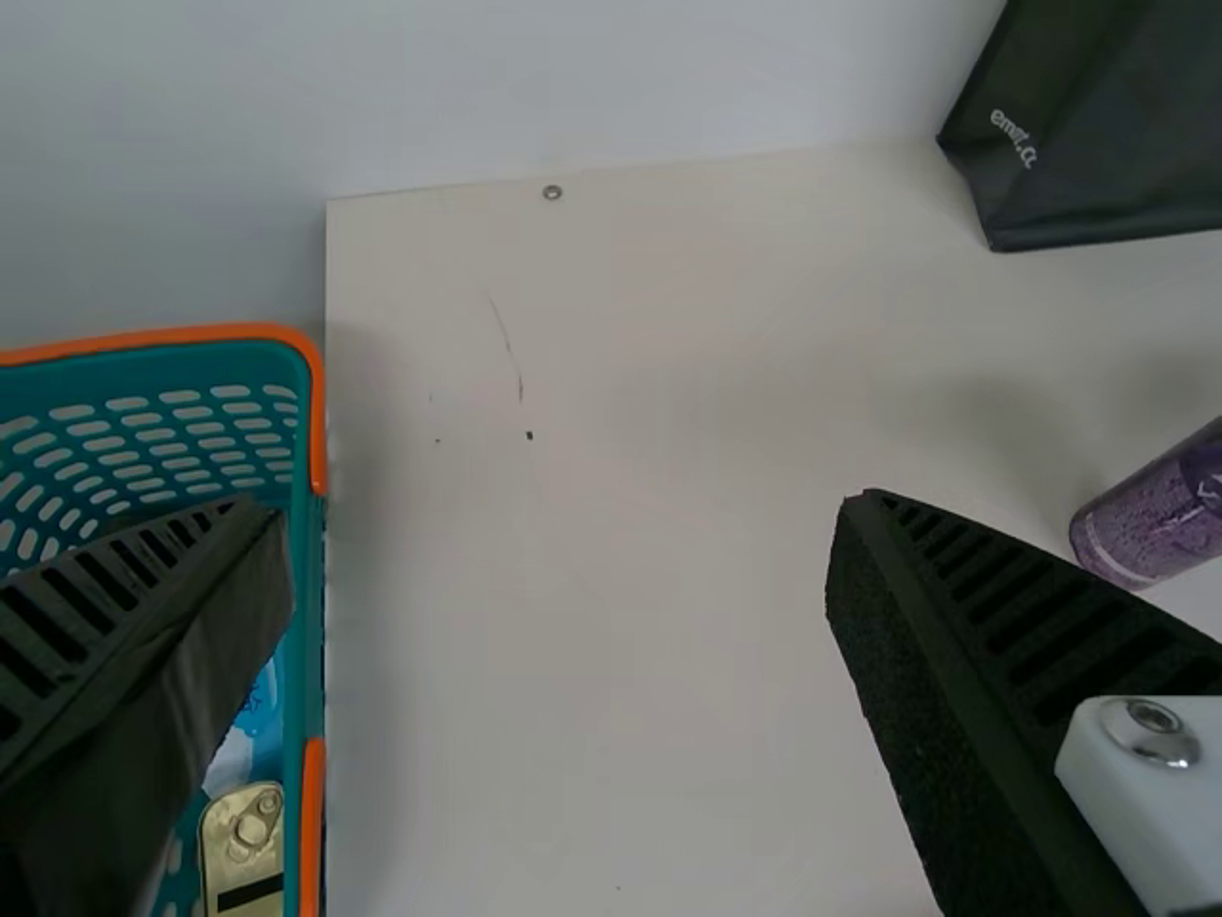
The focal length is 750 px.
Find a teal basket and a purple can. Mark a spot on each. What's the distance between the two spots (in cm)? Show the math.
Teal basket: at (159, 421), depth ≈ 50.5 cm
Purple can: at (1156, 526), depth ≈ 38.7 cm
Gap in the image plane ≈ 59.8 cm
Depth gap = 50.5 − 38.7 = 11.8 cm
Straight-line distance = √(gap in the image plane² + depth gap²) = √(59.8² + 11.8²) = 61.0 cm
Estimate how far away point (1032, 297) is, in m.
0.53
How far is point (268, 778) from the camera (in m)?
0.47
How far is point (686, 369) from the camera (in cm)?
49.7
